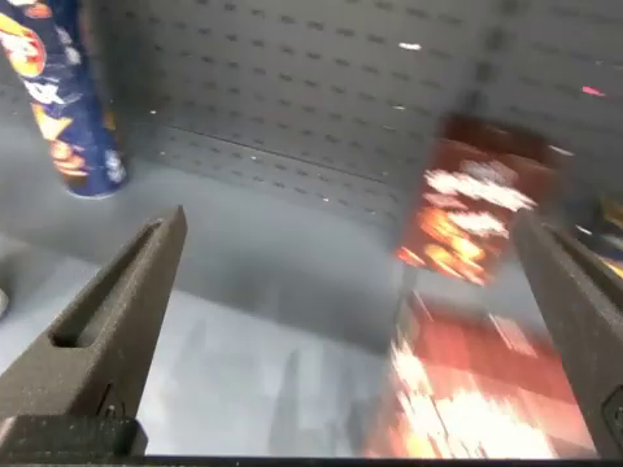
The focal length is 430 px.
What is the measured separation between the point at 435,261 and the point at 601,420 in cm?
37.6

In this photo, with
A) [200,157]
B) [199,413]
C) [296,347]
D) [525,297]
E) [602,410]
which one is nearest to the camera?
[602,410]

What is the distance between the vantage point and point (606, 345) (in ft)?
0.267

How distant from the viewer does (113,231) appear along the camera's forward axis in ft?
1.499

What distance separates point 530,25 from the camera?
0.343 metres

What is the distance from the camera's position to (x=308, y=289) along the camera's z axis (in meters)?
0.428

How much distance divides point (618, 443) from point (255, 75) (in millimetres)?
438

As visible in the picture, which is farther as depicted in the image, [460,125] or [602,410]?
[460,125]

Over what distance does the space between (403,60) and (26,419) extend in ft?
1.318

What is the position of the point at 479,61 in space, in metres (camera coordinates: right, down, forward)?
(0.150, -0.154, 0.373)

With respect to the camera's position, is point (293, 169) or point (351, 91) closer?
point (351, 91)

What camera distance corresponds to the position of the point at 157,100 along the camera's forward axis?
0.503 m

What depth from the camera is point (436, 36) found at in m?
0.371

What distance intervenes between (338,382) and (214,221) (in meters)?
0.229

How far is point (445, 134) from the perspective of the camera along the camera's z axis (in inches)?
14.64

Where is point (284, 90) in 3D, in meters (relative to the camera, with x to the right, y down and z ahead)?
(-0.028, -0.152, 0.448)

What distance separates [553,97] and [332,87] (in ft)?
0.676

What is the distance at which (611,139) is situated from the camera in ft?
1.252

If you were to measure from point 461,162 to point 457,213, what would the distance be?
5.5 centimetres

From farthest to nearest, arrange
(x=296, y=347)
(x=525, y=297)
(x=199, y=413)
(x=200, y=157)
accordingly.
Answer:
(x=200, y=157) → (x=525, y=297) → (x=296, y=347) → (x=199, y=413)

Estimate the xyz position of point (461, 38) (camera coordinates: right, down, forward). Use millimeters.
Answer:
(131, -171, 366)

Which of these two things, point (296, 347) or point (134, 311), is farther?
point (296, 347)

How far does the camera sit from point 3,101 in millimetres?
561
